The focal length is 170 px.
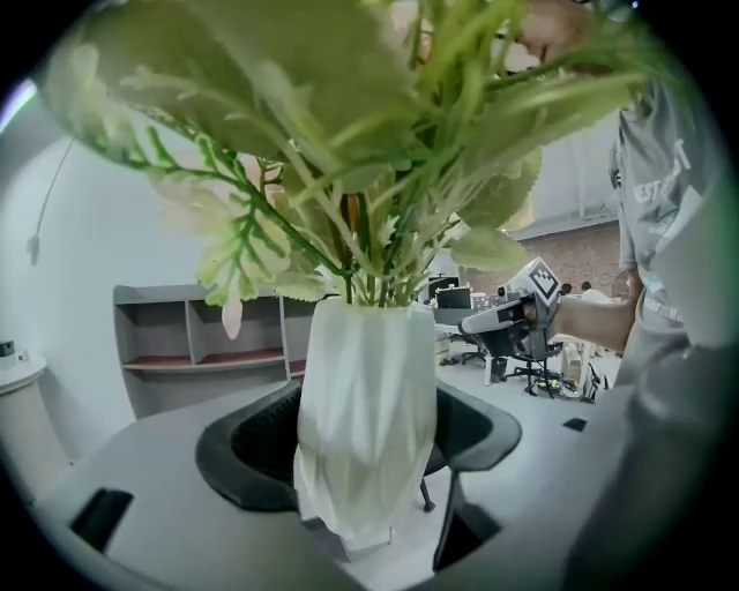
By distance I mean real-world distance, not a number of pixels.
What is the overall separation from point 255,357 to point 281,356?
0.270 feet

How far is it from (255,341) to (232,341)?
81 mm

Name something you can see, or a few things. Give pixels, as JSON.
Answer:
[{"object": "white faceted vase", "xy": [367, 358]}]

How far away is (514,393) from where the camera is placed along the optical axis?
1438 millimetres

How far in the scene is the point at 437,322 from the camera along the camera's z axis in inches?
95.11

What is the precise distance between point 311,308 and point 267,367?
0.273m

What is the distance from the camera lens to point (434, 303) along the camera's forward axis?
8.247ft

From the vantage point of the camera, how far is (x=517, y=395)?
137.7 centimetres

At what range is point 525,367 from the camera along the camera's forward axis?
1683 millimetres

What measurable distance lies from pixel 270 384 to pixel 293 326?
0.240m

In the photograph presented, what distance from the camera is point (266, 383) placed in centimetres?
54.3

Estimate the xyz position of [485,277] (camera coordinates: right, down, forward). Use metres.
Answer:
(2.568, -0.387, 3.417)

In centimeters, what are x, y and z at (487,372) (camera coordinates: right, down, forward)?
(141.3, 92.0, 173.9)

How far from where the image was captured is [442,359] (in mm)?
2589

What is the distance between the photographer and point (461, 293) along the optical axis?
2.119 m
